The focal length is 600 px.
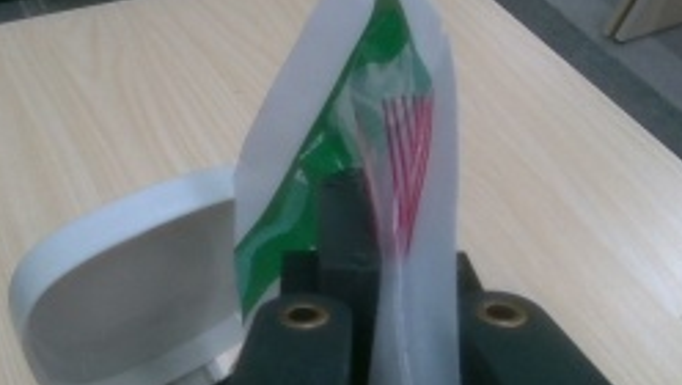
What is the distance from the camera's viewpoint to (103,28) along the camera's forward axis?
0.433 m

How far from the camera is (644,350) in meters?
0.347

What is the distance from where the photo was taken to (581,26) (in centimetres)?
170.7

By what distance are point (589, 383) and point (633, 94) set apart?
1.675 metres

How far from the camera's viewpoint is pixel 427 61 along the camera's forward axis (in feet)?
0.278

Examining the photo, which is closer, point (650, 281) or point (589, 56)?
point (650, 281)

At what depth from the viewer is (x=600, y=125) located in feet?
1.530

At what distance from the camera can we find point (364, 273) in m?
0.078

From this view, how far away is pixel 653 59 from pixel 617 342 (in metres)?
1.562

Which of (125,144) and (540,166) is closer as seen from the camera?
(125,144)

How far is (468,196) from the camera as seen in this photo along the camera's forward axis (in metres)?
0.396

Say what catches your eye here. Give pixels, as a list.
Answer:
- plastic bag (375, 138)

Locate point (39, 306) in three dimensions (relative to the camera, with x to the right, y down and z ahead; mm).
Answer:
(-66, 25, 127)

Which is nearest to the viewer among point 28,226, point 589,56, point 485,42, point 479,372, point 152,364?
point 479,372

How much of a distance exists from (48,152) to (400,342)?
0.343 m

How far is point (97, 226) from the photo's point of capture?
0.128m

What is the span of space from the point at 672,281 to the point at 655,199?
68 millimetres

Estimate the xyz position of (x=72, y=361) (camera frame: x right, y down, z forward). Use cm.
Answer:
(-7.0, 4.4, 15.4)
